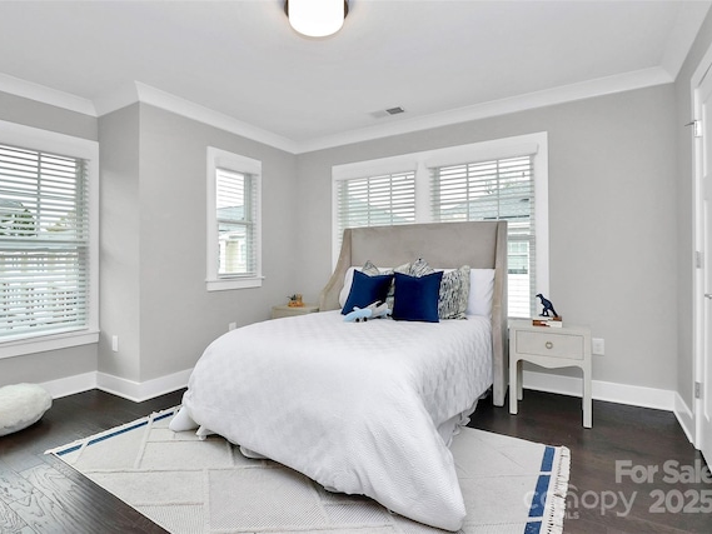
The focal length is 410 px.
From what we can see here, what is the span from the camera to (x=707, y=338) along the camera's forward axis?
2253 mm

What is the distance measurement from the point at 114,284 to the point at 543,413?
3.54 m

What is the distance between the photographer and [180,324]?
356cm

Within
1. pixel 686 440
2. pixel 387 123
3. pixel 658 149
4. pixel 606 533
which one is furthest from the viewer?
pixel 387 123

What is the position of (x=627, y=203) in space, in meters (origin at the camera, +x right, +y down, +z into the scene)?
(2.07, -0.49, 3.19)

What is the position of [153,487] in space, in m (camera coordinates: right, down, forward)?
(-0.98, 1.06, 1.94)

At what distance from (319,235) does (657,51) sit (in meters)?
3.31

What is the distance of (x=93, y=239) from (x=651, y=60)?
14.9 ft

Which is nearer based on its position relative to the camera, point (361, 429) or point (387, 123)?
point (361, 429)

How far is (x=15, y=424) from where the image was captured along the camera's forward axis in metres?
2.51

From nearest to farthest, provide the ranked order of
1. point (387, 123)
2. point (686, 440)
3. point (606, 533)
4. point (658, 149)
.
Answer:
point (606, 533)
point (686, 440)
point (658, 149)
point (387, 123)

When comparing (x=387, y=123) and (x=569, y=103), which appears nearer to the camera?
(x=569, y=103)

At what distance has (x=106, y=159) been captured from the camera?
348 centimetres

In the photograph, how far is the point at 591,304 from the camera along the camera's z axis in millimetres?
3313

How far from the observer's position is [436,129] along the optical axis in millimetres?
3988

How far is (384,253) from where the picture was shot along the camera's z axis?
3.99 metres

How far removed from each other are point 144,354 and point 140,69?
2.18 metres

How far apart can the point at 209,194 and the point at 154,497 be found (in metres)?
2.65

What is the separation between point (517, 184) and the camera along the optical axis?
11.9ft

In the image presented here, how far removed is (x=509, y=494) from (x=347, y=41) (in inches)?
107

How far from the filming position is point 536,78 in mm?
3191

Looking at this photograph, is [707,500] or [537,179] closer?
[707,500]

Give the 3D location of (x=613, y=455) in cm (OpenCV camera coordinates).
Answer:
(143, 105, 232)
